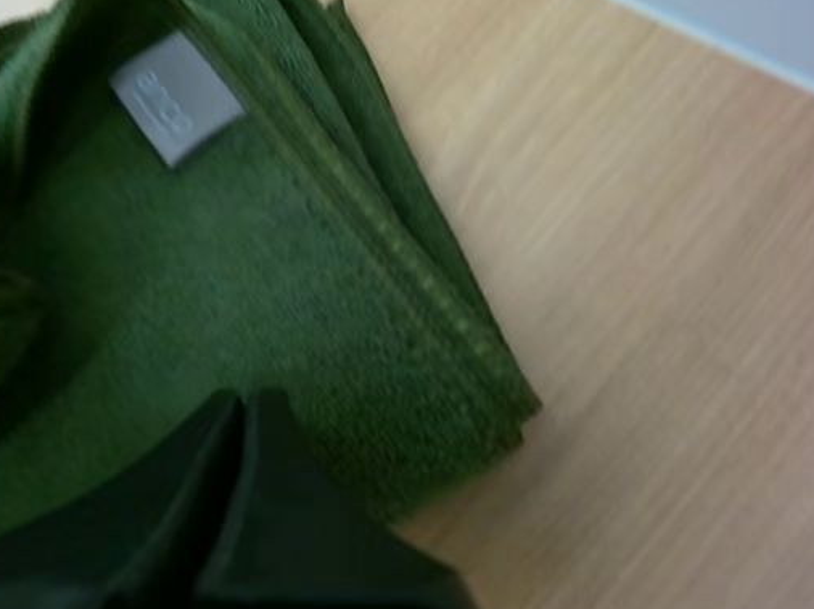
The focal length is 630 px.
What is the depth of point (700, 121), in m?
0.164
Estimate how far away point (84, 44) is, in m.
0.164
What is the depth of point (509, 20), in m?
0.190
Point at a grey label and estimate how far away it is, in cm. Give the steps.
Pixel: (177, 97)
Edges: (137, 124), (213, 67)
Size in the image = √((213 − 137)² + (124 − 67)²) = 95 px
Real size ≈ 2.5 cm
Distance from the camera = focal length × real size ÷ size in the image = 630 × 2.5 ÷ 95 = 16.6 cm
